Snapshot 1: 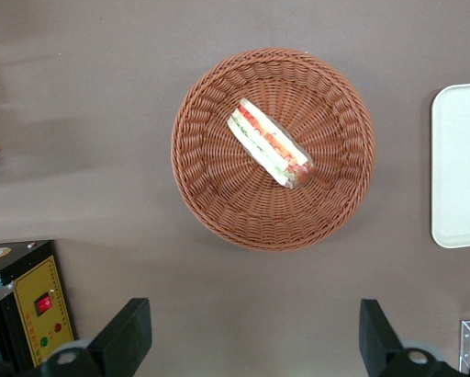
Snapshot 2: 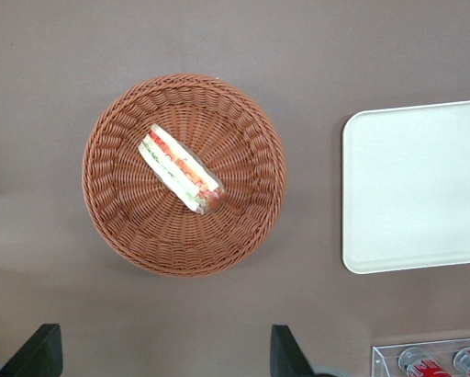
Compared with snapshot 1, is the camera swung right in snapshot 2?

yes

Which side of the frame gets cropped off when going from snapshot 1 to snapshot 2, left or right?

left

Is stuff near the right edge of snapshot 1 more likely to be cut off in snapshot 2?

no

